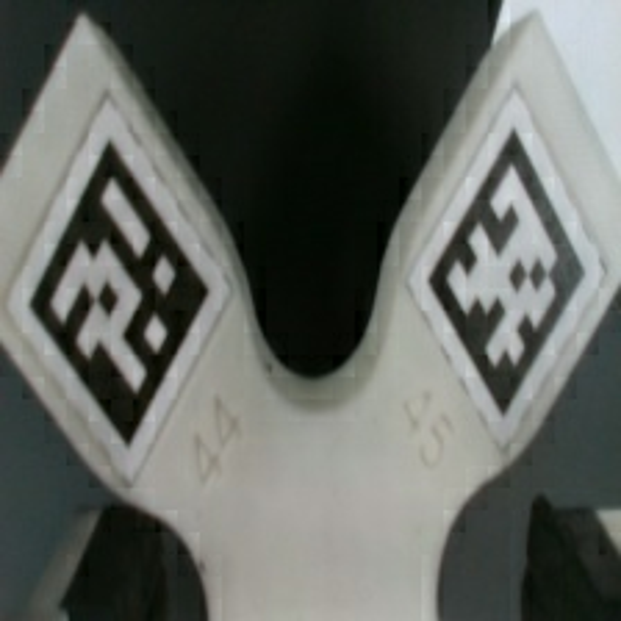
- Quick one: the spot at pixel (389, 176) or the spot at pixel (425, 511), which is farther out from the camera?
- the spot at pixel (389, 176)
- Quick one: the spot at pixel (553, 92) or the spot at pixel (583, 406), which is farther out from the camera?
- the spot at pixel (583, 406)
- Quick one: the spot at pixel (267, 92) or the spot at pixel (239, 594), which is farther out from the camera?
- the spot at pixel (267, 92)
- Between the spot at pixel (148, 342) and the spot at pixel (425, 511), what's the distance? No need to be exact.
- 5 centimetres
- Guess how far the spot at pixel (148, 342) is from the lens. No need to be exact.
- 7 centimetres
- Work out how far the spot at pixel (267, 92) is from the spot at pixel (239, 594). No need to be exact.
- 7 centimetres
